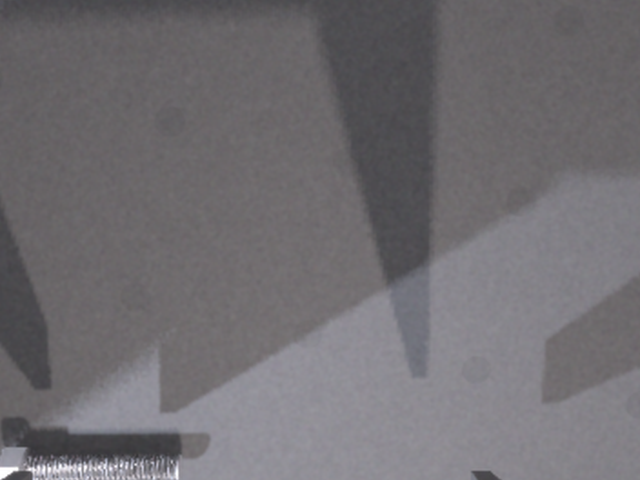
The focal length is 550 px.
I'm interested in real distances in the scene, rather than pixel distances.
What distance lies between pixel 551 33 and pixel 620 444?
103mm

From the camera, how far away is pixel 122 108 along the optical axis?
12.6cm

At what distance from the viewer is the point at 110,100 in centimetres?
12.6

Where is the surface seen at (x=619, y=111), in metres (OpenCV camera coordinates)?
(0.071, -0.030, 0.134)

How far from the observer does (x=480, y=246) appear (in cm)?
13.5

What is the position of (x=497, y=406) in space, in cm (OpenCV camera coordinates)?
(4.4, 4.2, 14.0)

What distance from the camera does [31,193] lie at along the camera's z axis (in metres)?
0.127

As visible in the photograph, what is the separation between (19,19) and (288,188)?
73 millimetres

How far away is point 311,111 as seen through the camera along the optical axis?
129 mm

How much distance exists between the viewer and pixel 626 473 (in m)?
0.144

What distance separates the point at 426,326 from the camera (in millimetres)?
136

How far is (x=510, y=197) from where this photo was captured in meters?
0.134

